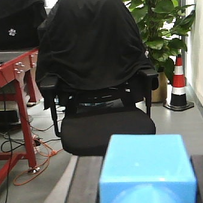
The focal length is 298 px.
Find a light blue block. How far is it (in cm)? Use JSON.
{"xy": [148, 184], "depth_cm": 8.5}
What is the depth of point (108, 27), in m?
1.782
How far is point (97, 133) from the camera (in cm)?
151.7
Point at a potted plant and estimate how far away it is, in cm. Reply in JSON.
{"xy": [157, 17], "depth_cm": 264.0}
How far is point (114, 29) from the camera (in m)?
1.783
